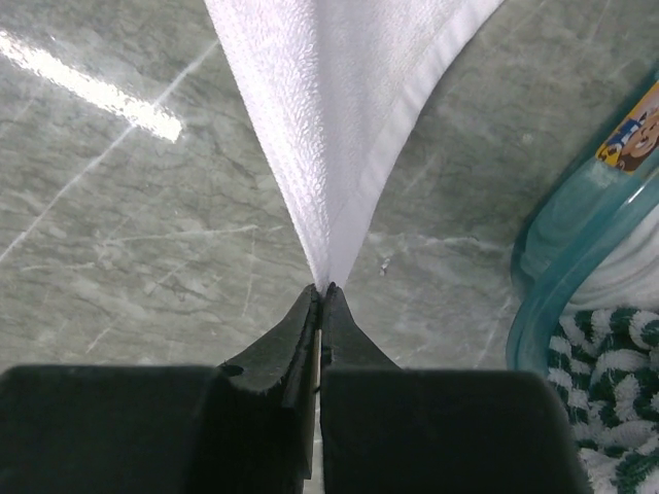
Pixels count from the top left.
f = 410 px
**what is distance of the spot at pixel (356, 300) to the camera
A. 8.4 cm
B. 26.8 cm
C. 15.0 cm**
B. 26.8 cm

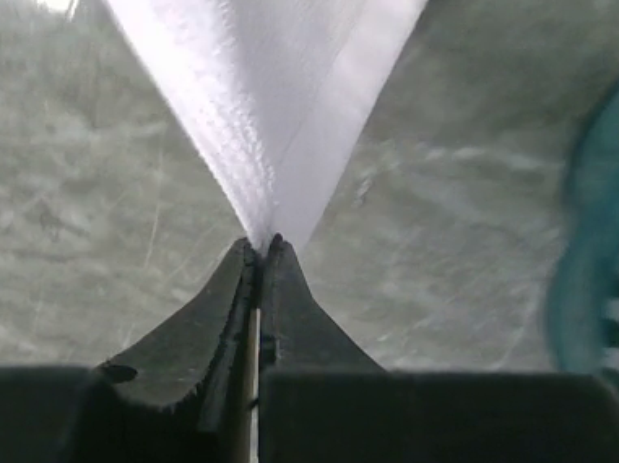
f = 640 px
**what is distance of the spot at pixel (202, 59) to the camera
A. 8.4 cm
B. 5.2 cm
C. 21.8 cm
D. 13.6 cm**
C. 21.8 cm

